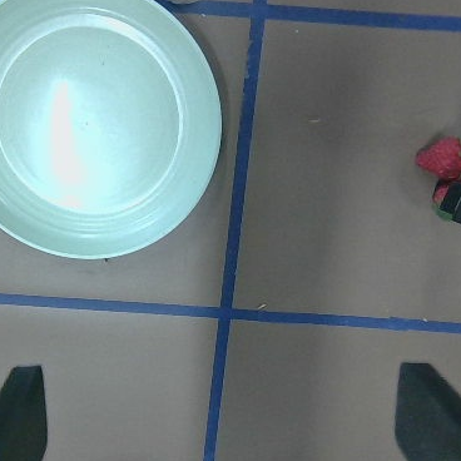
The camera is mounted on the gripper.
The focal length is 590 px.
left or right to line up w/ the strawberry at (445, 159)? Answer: Right, no doubt.
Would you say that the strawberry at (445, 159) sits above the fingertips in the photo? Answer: Yes.
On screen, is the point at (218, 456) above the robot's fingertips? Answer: No.
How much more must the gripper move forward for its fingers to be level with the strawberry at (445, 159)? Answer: 27.2 centimetres or so.
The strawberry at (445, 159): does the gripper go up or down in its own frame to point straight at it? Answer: It's up.
